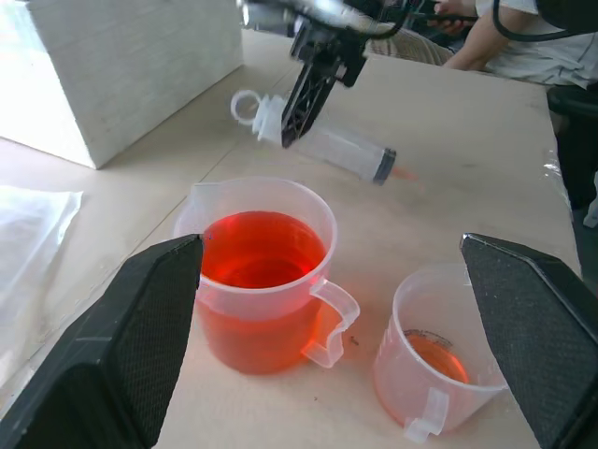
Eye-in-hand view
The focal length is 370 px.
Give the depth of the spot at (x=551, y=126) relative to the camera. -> 51.9 centimeters.
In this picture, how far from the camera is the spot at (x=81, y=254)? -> 31.7 centimeters.
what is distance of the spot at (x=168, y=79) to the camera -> 45.9 centimeters.
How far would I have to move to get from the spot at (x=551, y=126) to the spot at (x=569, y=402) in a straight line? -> 57.9 centimeters.
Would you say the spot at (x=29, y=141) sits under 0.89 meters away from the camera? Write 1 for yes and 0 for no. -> 1
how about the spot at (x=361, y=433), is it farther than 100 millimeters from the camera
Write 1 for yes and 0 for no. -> 1
